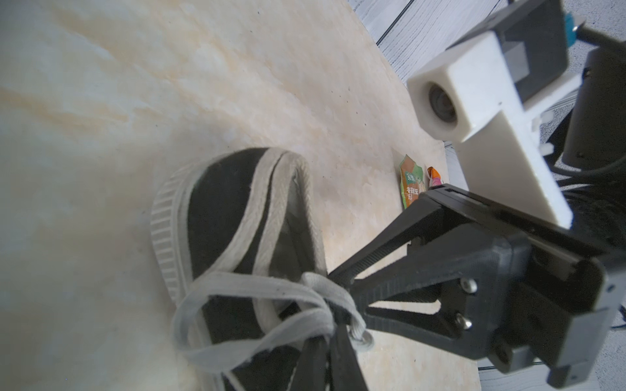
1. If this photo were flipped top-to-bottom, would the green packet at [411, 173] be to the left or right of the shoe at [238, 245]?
Right.
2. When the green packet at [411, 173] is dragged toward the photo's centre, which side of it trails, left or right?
Right.
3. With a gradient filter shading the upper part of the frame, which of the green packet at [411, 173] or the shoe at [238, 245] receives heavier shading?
The green packet.
